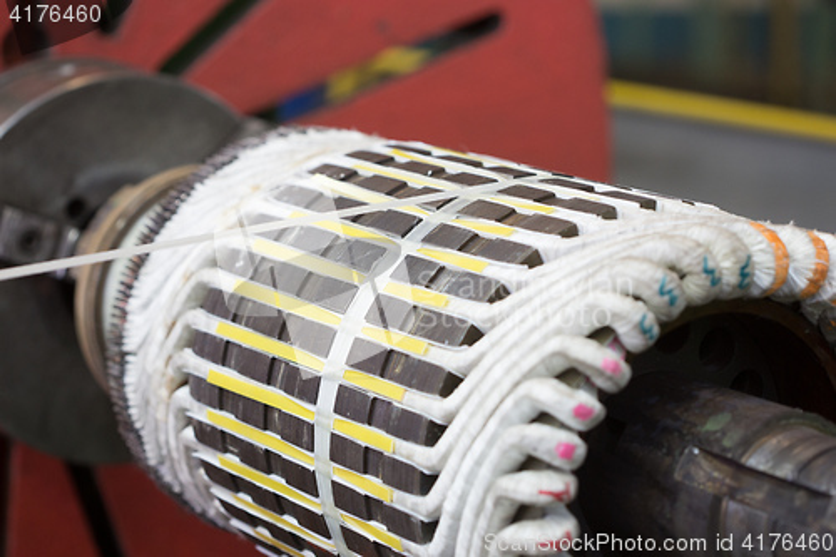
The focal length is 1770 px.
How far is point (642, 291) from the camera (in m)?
1.272
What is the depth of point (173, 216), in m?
1.633
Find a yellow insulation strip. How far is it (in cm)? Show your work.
Position in the image: (361, 193)
Endpoints: (313, 178), (427, 214)
Apparent size = √((427 − 313)² + (214 − 178)²) = 120 px
Real size ≈ 10.3 cm
Depth = focal length × real size / apparent size = 1770 × 10.3 / 120 = 151.9 cm
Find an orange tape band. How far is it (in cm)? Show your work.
Position in the image: (778, 256)
Endpoints: (768, 228), (781, 285)
Apparent size = √((781 − 768)² + (285 − 228)²) = 58 px
Real size ≈ 4.4 cm
Depth = focal length × real size / apparent size = 1770 × 4.4 / 58 = 134.3 cm
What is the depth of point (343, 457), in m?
1.392
